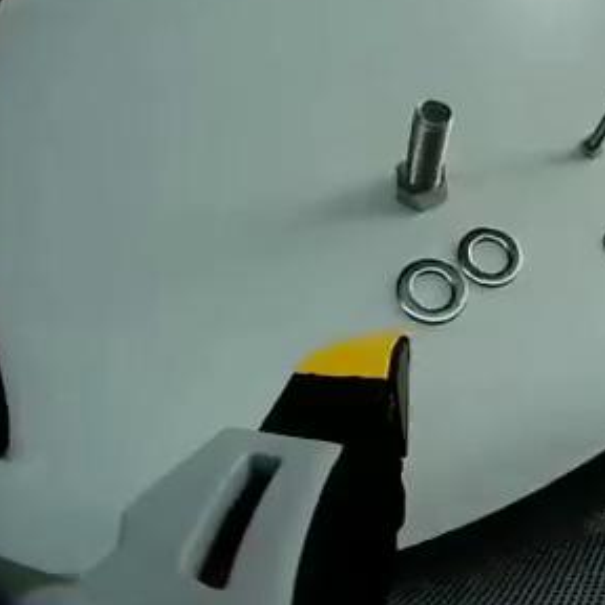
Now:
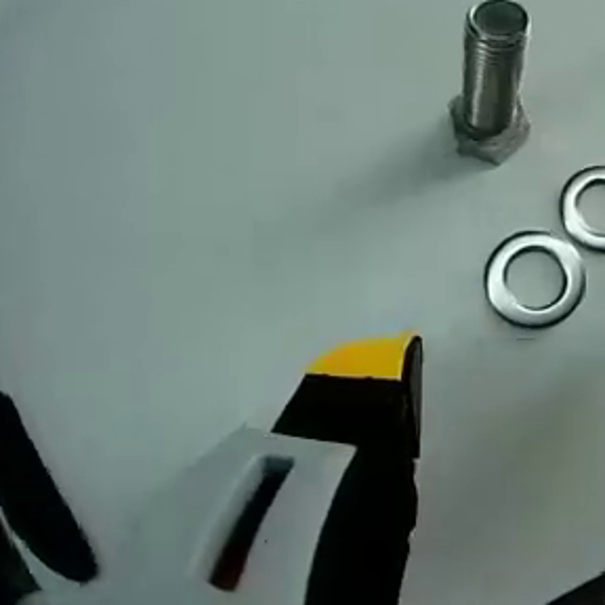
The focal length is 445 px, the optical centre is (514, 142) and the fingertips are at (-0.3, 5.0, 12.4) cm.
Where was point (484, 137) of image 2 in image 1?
[416, 192]
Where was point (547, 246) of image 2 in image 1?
[444, 273]
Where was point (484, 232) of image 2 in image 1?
[401, 255]
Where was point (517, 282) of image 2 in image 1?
[419, 292]
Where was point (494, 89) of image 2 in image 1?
[423, 159]
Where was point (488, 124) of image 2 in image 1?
[418, 184]
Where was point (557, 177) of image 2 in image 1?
[461, 229]
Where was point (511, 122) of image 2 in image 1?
[435, 185]
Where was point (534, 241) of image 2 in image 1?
[436, 268]
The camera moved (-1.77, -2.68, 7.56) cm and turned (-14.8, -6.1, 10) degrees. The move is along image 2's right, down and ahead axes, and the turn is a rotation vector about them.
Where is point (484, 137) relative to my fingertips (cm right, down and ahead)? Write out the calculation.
Same point in image 1: (416, 192)
Lens distortion: small
Without the rotation = (416, 192) rotated by (14.8, 6.1, -10) degrees = (465, 89)
Shift in y = 89 - 137 = -48 px
Pixels from centre = 89 - 142 = -53 px
Depth = (focal length × move down - pixels from centre × move ahead) / shift = (445 × (-2.68) - (-53) × 7.56) / (-48) = (-1192.6 - (-400.68)) / (-48) = -791.92 / (-48) = 16.5 cm
Right of the camera = (x - centre x) × depth / focal length = (484 - 514) × 16.5 / 445 = -1.1 cm
Down from the camera = (y - centre y) × depth / focal length = (137 - 142) × 16.5 / 445 = -0.2 cm
From the fingertips = (right, down, depth) - fingertips = (-1.1, -0.2, 16.5) - (-0.3, 5.0, 12.4) = (-0.8, -5.2, 4.1) cm
Would the fingertips close on that exact spot? no
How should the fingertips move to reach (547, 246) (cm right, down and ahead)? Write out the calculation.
Same point in image 1: (444, 273)
Lens distortion: small
Without the rotation = (444, 273) rotated by (14.8, 6.1, -10) degrees = (507, 160)
Shift in y = 160 - 246 = -86 px
Pixels from centre = 160 - 142 = 18 px
Depth = (focal length × move down - pixels from centre × move ahead) / shift = (445 × (-2.68) - 18 × 7.56) / (-86) = (-1192.6 - 136.08) / (-86) = -1328.68 / (-86) = 15.4 cm
Right of the camera = (x - centre x) × depth / focal length = (547 - 514) × 15.4 / 445 = 1.1 cm
Down from the camera = (y - centre y) × depth / focal length = (246 - 142) × 15.4 / 445 = 3.6 cm
From the fingertips = (right, down, depth) - fingertips = (1.1, 3.6, 15.4) - (-0.3, 5.0, 12.4) = (1.4, -1.4, 3.0) cm
Would the fingertips close on that exact spot? no
